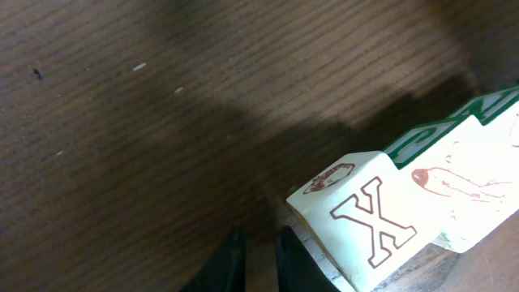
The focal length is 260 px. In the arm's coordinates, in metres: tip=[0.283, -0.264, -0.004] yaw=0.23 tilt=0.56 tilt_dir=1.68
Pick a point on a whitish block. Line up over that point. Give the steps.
Whitish block: pixel (362, 213)
Going straight down, the gripper lands at: (257, 236)
Error right in the image ≈ 0.027 m
Error up in the image ≈ 0.013 m
Image right, in the arm's axes = (cos(yaw), sin(yaw)) = (cos(0.23), sin(0.23)) = (0.974, 0.228)
Image up, in the arm's axes = (-sin(yaw), cos(yaw)) = (-0.228, 0.974)
Move = error right × image right + error up × image up = 0.027 × (0.974, 0.228) + 0.013 × (-0.228, 0.974) = (0.023, 0.019) m
Target = tip + move = (0.283, -0.264) + (0.023, 0.019) = (0.306, -0.245) m
Distance to move = √(0.023² + 0.019²) = 0.030 m
Lined up already (within 0.02 m)? 0.030 ≥ 0.02, so no
